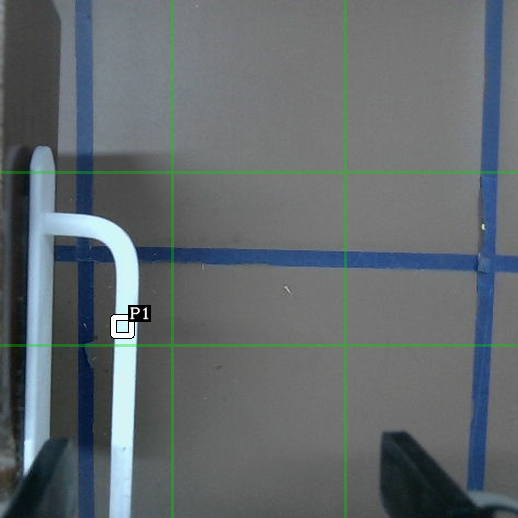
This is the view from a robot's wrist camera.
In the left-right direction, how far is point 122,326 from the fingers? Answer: left 1.4 inches
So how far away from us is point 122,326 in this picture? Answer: roughly 7.0 inches
